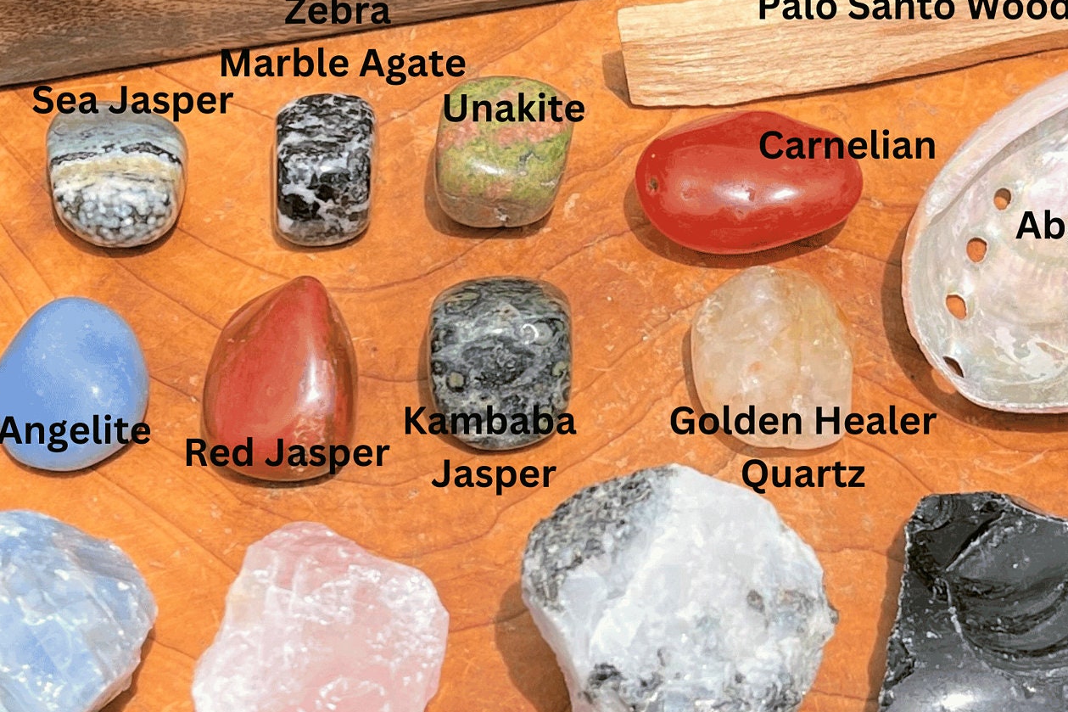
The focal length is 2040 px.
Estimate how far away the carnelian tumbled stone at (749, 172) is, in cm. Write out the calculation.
Edges: (638, 199), (858, 162)
Physical size ≈ 3.9 cm
Size in the image = √((858 - 638)² + (199 - 162)²) = 223 px
Distance = focal length × physical size / size in the image = 2040 × 3.9 / 223 = 35.7 cm
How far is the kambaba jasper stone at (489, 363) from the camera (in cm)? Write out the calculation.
Edges: (498, 277), (498, 450)
Physical size ≈ 2.8 cm
Size in the image = 450 - 277 = 173 px
Distance = focal length × physical size / size in the image = 2040 × 2.8 / 173 = 33.0 cm
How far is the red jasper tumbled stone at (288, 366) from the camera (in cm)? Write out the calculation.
Edges: (292, 279), (291, 482)
Physical size ≈ 3.3 cm
Size in the image = √((292 - 291)² + (482 - 279)²) = 203 px
Distance = focal length × physical size / size in the image = 2040 × 3.3 / 203 = 33.2 cm
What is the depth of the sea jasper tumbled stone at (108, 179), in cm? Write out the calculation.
Edges: (48, 179), (184, 179)
Physical size ≈ 2.4 cm
Size in the image = 184 - 48 = 136 px
Distance = focal length × physical size / size in the image = 2040 × 2.4 / 136 = 36.0 cm
